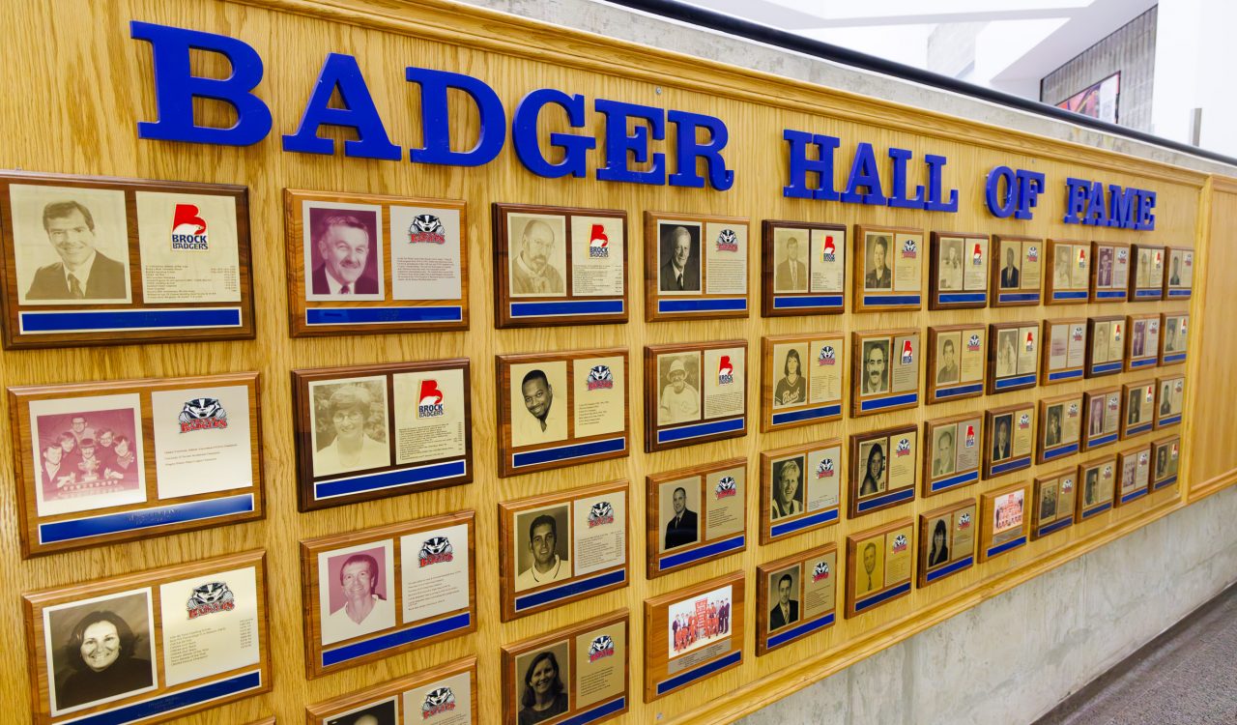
The wooden plaque at 135,459 is how far from the camera (centimetres)?
Answer: 121cm
How much does the blue nameplate strip at 128,319 measure along its longest side (centimetres)?
Answer: 32cm
Distance between the blue nameplate strip at 128,319 and the wooden plaque at 135,459 please
Give it in centimetres.
Answer: 21cm
In this picture, how far from the camera is the wooden plaque frame at 147,432 (centimetres)?
Answer: 121cm
How long is the wooden plaque frame at 147,432 physically (centimetres)?
Answer: 37cm
Can u tell how long the wooden plaque at 135,459 is
Give it in centimetres.
Answer: 37cm
Find the distance between the blue nameplate strip at 128,319 and the camera. Give it in centimetres.
Answer: 118cm
